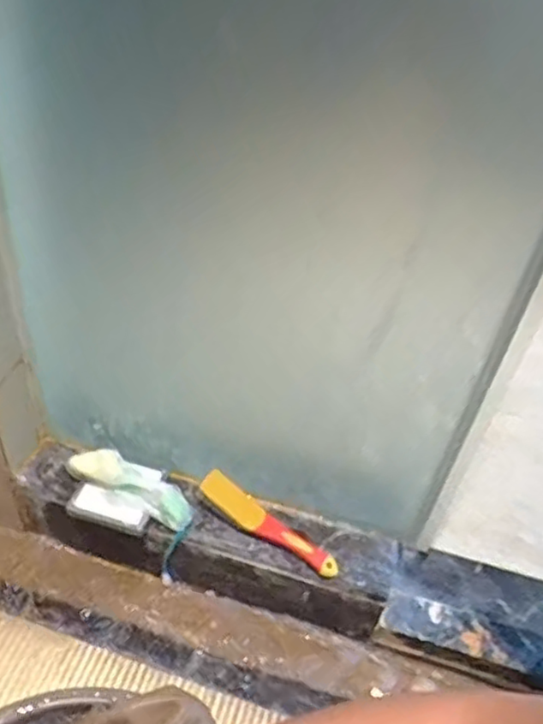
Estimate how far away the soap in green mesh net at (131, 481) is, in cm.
71.5
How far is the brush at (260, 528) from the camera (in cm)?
69.5
